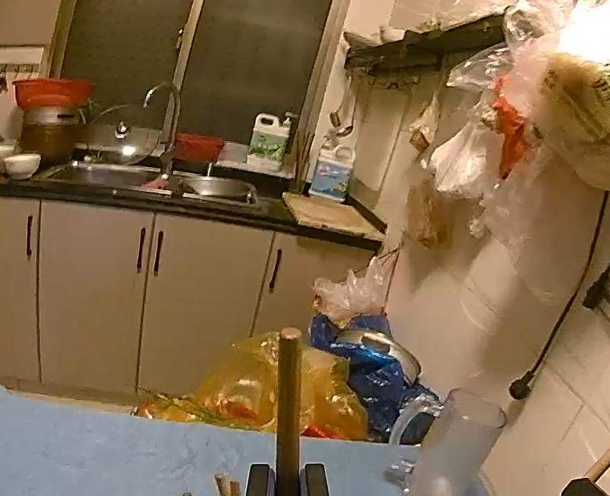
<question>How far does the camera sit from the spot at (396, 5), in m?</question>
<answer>1.744 metres from the camera.</answer>
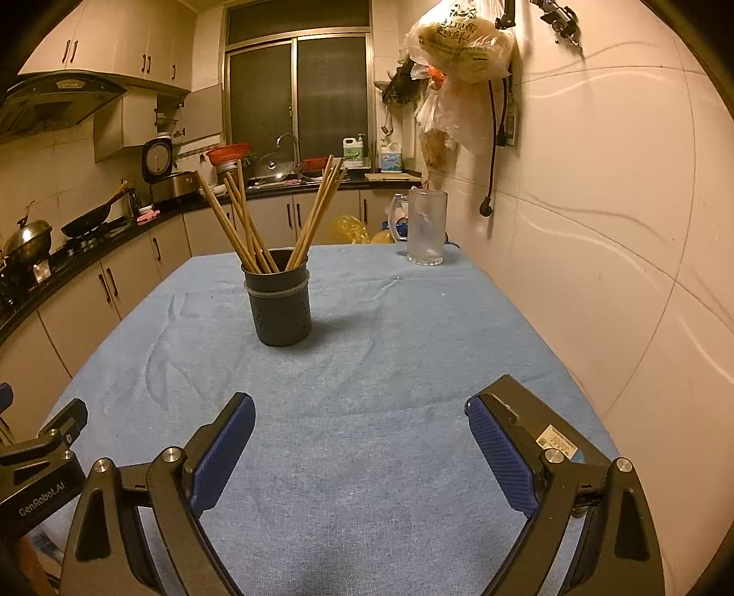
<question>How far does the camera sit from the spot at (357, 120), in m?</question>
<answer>1.718 metres from the camera.</answer>
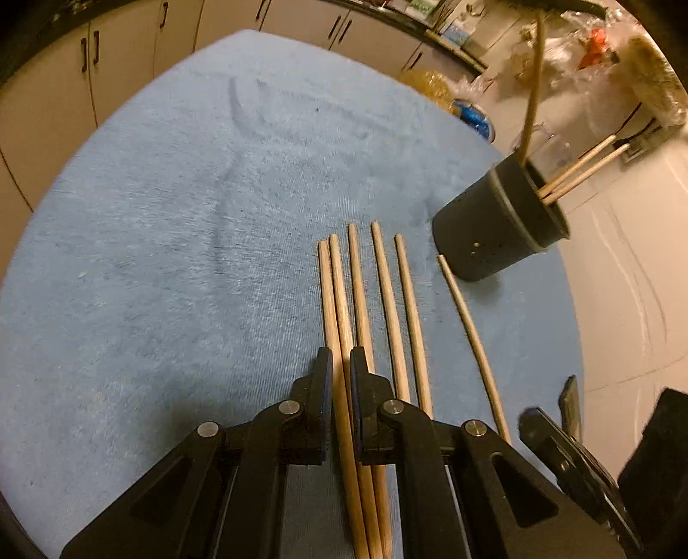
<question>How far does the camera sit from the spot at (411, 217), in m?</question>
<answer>0.213 metres from the camera.</answer>
